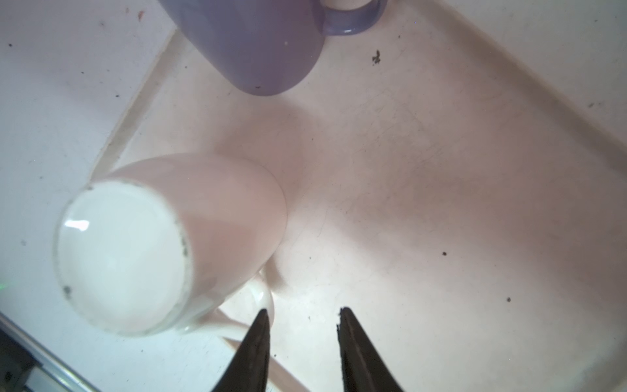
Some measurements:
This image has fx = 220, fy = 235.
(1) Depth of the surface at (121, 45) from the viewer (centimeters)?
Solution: 18.0 cm
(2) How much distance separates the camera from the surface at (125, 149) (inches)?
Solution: 7.2 in
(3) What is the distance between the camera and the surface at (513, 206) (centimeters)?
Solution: 15.2 cm
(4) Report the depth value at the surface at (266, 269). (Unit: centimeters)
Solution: 17.6 cm
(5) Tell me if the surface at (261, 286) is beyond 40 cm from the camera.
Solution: no
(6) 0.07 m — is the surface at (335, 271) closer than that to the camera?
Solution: no
